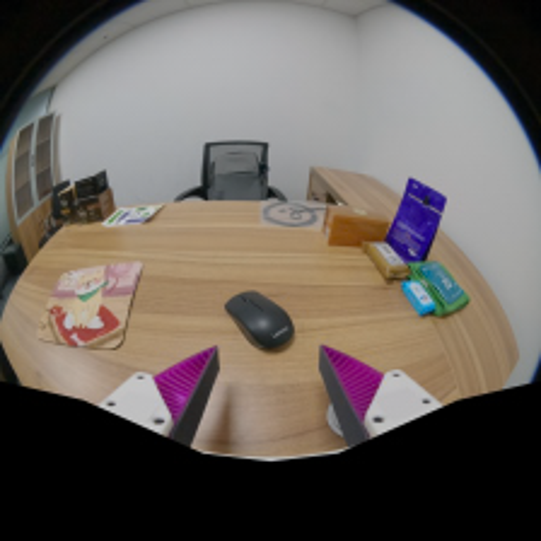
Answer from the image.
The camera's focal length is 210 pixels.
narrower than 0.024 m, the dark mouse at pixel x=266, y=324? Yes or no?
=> no
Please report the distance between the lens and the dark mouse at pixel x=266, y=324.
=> 0.259 m
